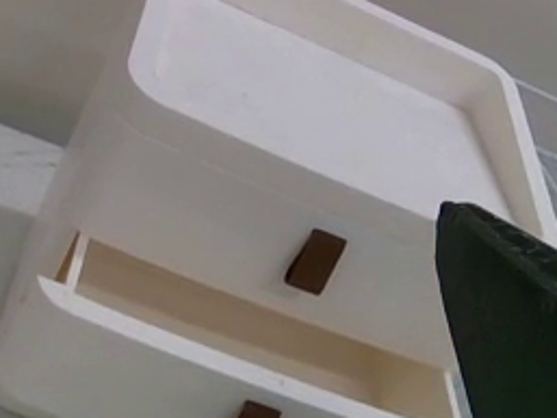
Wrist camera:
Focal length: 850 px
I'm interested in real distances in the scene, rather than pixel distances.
The Euclidean distance from the spot at pixel column 371, row 280 to the spot at pixel column 417, row 239 measures 36 millimeters.
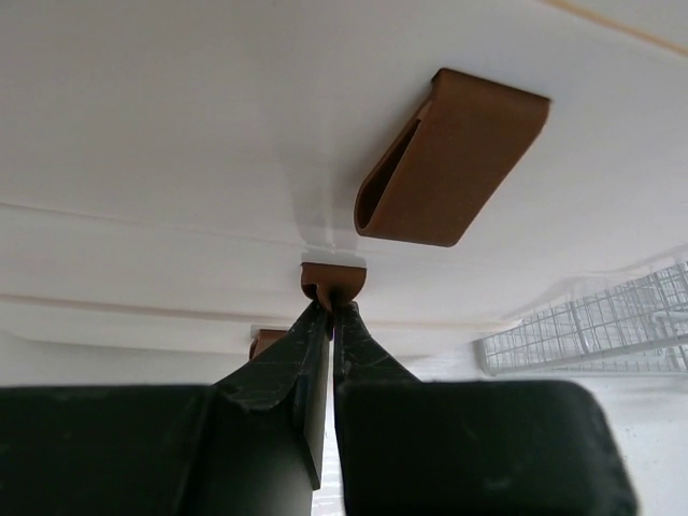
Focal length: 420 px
The Euclidean distance from the spot at pixel column 306, row 457 to the spot at pixel column 599, row 372 measures 335 millimeters.
